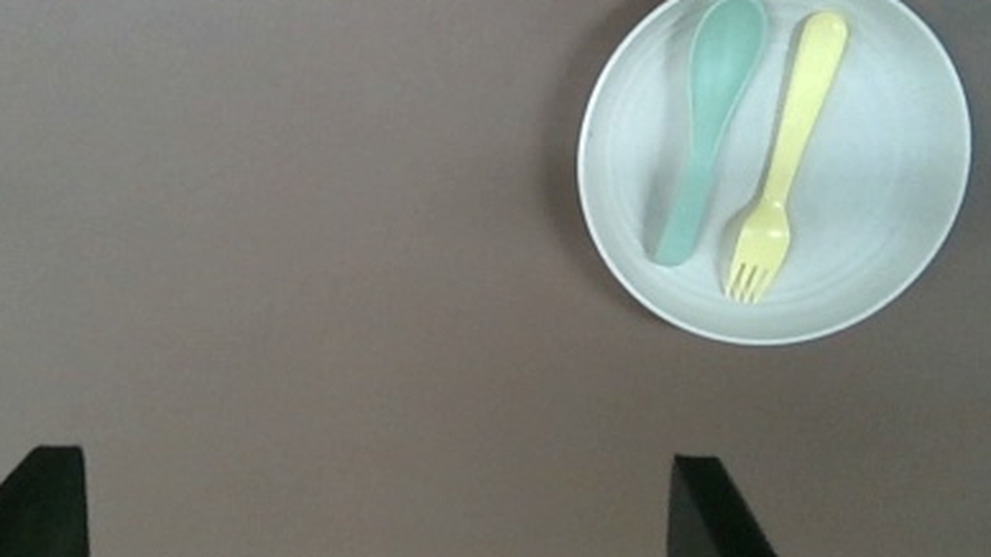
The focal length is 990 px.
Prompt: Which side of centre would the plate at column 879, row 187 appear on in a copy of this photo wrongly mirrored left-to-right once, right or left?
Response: left

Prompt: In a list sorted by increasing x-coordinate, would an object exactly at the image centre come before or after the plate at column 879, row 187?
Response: before

